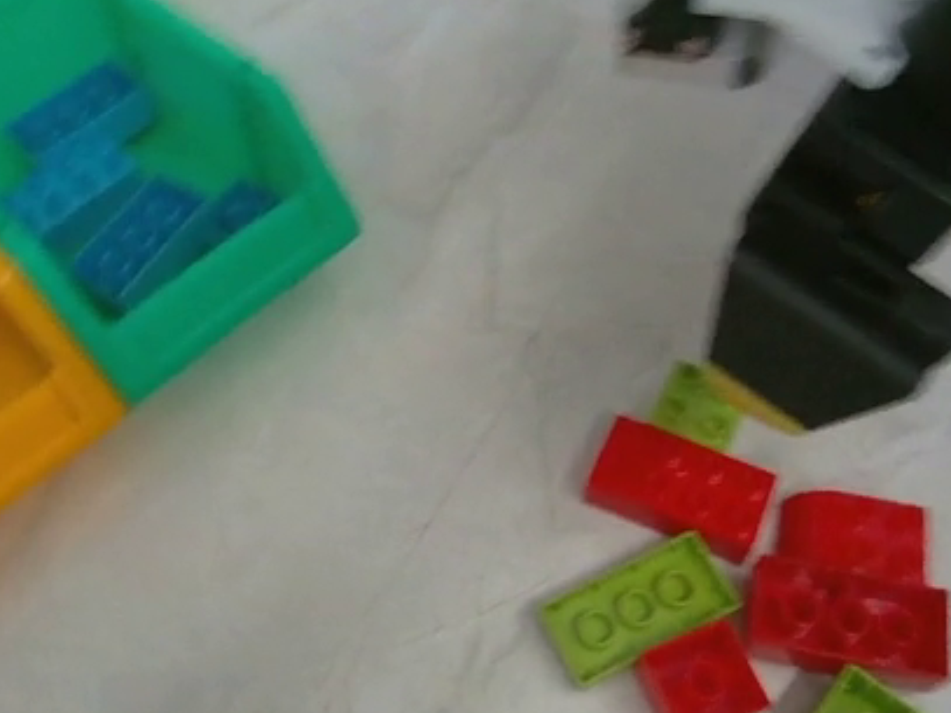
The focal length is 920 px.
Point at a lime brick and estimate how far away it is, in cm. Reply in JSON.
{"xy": [667, 590], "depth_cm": 32.6}
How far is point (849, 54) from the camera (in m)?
0.23
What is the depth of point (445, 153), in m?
0.44
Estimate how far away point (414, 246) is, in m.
0.41
